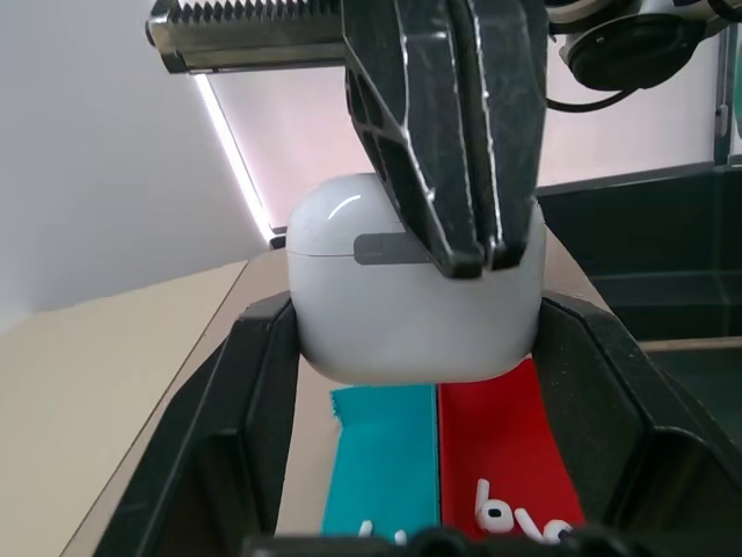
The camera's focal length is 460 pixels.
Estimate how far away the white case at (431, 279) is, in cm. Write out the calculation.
True span ≈ 4.9 cm
Opposite edges: (289, 279), (543, 279)
Span in the image = 543 - 289 = 254 px
Depth = focal length * true span / span in the image = 460 * 4.9 / 254 = 8.9 cm
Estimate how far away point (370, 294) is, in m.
0.089
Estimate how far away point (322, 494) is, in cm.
26.3
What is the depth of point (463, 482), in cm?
24.0
